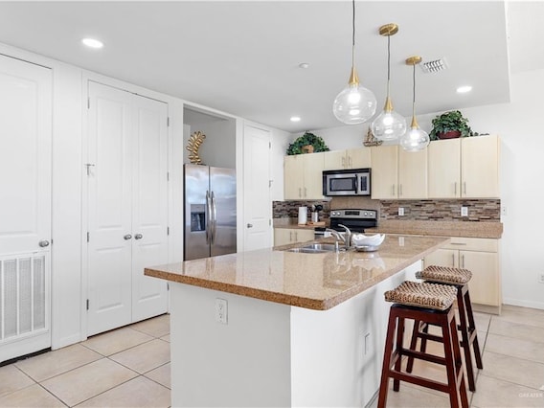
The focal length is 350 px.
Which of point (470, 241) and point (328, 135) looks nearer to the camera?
point (470, 241)

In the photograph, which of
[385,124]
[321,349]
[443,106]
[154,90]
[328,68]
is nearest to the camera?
[321,349]

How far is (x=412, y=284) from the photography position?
85.0 inches

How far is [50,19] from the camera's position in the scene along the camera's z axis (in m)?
2.30

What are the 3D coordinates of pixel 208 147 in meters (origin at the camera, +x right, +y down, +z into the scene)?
(-0.93, -0.81, 5.12)

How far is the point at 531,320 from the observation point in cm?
368

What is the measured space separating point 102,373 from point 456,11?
134 inches

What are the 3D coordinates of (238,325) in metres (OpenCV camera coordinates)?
(-0.15, 0.54, 1.57)

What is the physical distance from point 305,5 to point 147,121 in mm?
2144

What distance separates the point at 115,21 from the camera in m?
2.32

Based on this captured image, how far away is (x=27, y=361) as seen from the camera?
2712 millimetres

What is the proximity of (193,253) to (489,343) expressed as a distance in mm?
3040

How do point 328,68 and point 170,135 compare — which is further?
point 170,135

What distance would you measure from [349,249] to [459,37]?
172 cm

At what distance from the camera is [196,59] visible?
2945 mm

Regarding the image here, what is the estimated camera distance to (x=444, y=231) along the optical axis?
449 cm

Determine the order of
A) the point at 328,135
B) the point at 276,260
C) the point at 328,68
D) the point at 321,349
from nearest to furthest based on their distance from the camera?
the point at 321,349 → the point at 276,260 → the point at 328,68 → the point at 328,135

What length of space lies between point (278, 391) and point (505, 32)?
2730 millimetres

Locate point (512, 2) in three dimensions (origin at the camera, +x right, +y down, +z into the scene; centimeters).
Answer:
(187, -157, 277)

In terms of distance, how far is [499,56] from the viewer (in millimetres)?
2909

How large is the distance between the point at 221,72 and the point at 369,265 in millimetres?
2252

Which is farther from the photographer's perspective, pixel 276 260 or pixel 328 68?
pixel 328 68

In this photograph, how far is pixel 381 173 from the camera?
4.82 m
